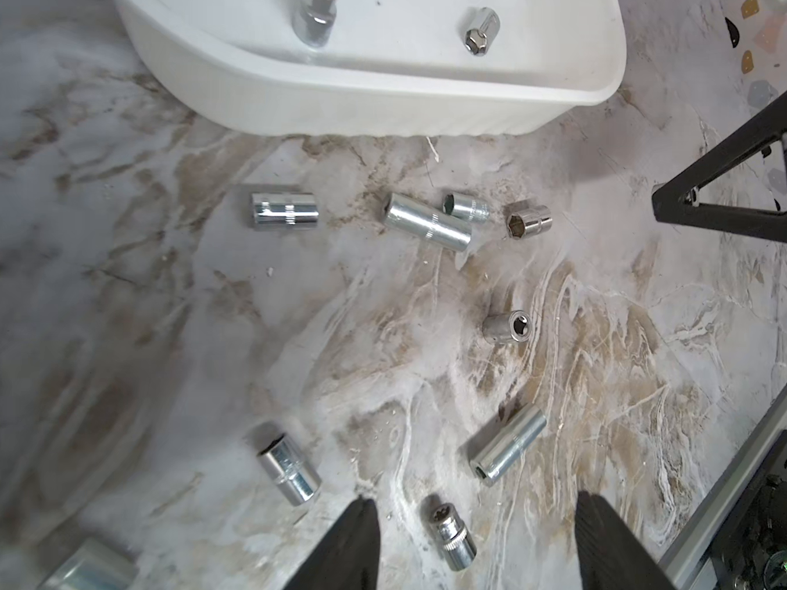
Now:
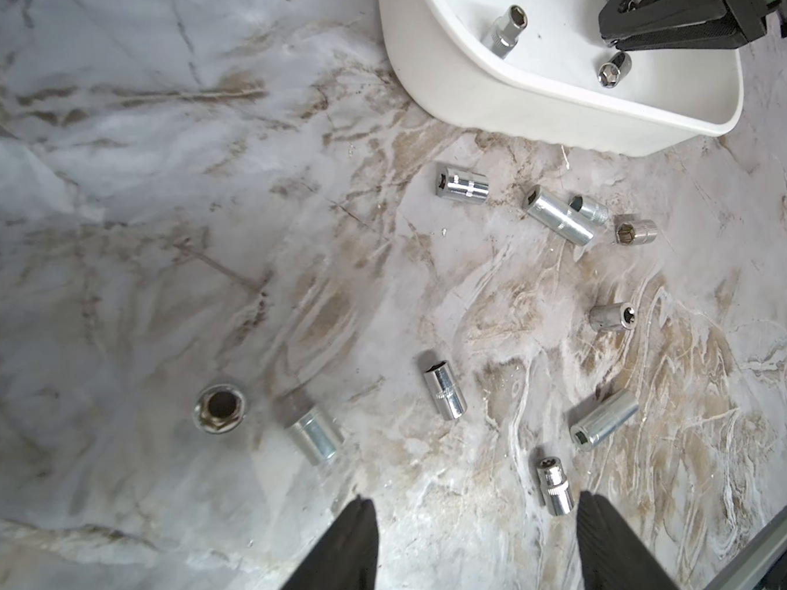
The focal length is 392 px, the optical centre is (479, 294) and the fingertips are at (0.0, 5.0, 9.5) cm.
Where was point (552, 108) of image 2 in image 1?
[378, 103]
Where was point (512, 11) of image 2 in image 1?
out of view
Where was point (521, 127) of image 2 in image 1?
[354, 125]
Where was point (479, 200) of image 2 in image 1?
[308, 225]
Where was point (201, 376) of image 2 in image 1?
out of view
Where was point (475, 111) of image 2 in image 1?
[278, 118]
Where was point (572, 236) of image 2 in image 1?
[447, 243]
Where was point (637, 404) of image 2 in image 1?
[549, 414]
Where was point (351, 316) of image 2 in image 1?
[140, 409]
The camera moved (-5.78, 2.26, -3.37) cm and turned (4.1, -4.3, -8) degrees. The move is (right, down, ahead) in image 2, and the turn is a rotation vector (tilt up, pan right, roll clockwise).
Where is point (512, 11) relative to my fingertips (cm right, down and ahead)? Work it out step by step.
Match in image 1: out of view, so can't triangulate
Depth ~ 21.7 cm
Right of the camera ~ 1.8 cm
Down from the camera ~ -14.7 cm
Offset = (right, down, depth) - fingertips = (1.8, -14.7, 21.7) - (0.0, 5.0, 9.5) = (1.8, -19.7, 12.2) cm
Would the fingertips close on that exact spot? no
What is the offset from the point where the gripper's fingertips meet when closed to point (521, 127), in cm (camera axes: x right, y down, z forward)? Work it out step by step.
Match in image 1: (354, 125)
Lens distortion: small
Without the rotation = (354, 125) rotated by (-4.1, 4.3, 8) degrees = (410, 147)
Disparity in x = 410 - 521 = -111 px
Pixels from centre = 410 - 479 = -69 px
Depth = (focal length * move right - pixels from centre * move ahead) / disparity = (392 * (-5.78) - (-69) * (-3.37)) / (-111) = (-2265.76 - 232.53) / (-111) = -2498.29 / (-111) = 22.5 cm
Right of the camera ~ 2.4 cm
Down from the camera ~ -9.0 cm
Offset = (right, down, depth) - fingertips = (2.4, -9.0, 22.5) - (0.0, 5.0, 9.5) = (2.4, -14.0, 13.0) cm
Would the fingertips close on that exact spot? no
